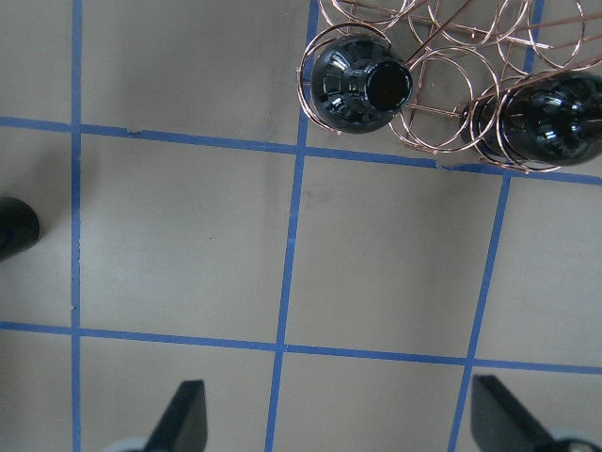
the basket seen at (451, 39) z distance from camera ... 46 cm
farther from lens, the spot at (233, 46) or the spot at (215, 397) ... the spot at (215, 397)
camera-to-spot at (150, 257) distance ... 51 cm
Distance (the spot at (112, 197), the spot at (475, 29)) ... 43 cm
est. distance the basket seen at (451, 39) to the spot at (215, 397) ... 50 cm
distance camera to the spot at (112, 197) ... 49 cm
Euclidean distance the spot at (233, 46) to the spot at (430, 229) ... 30 cm
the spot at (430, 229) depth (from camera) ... 51 cm
